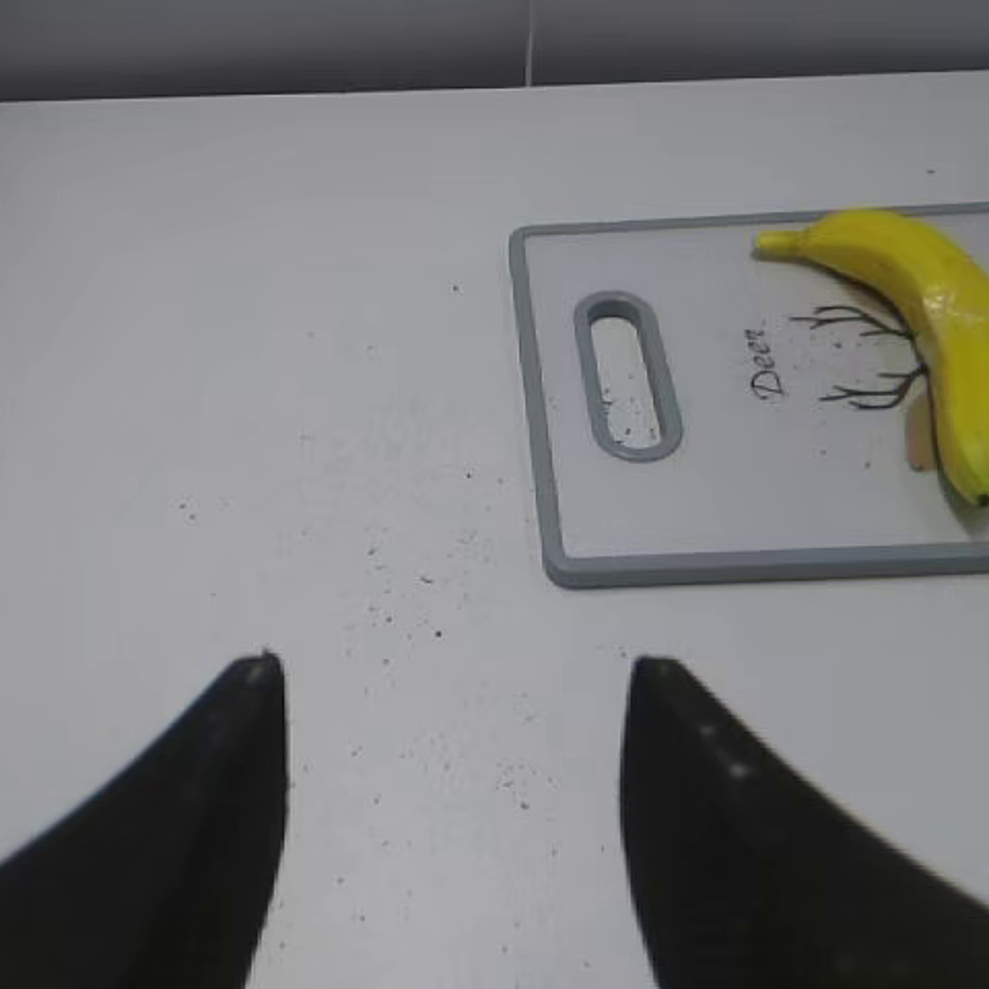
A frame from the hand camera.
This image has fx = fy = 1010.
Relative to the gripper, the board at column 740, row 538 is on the right.
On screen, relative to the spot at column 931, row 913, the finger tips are higher.
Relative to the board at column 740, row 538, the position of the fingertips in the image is lower.
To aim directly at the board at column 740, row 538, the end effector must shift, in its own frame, down.
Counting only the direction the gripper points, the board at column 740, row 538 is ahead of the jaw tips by 279 millimeters.
